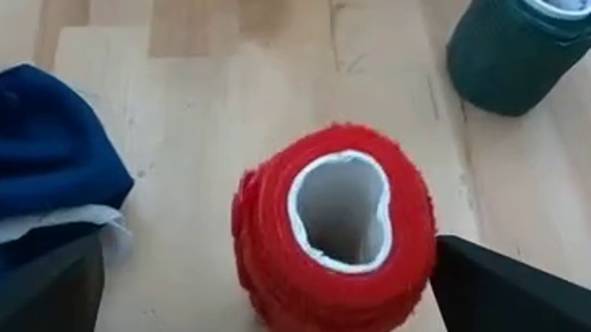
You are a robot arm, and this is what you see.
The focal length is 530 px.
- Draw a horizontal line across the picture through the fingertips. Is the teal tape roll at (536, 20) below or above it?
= above
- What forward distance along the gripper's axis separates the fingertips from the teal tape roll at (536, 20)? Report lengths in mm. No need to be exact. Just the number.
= 98
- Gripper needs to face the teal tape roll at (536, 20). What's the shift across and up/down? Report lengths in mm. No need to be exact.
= 103 to the right; 40 up
